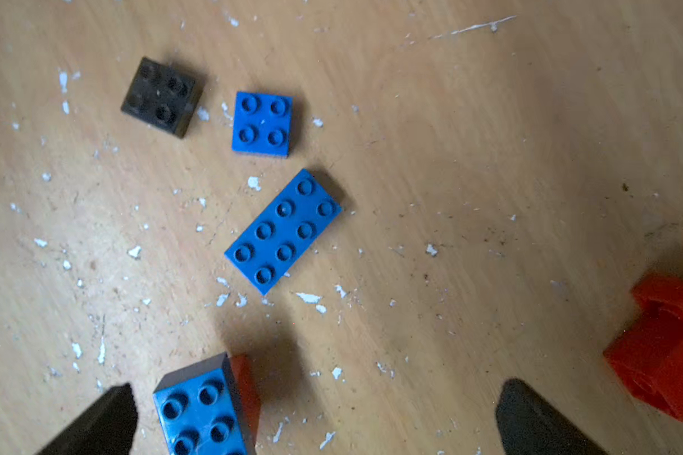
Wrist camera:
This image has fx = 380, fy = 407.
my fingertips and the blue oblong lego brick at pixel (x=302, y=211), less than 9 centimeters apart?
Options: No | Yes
No
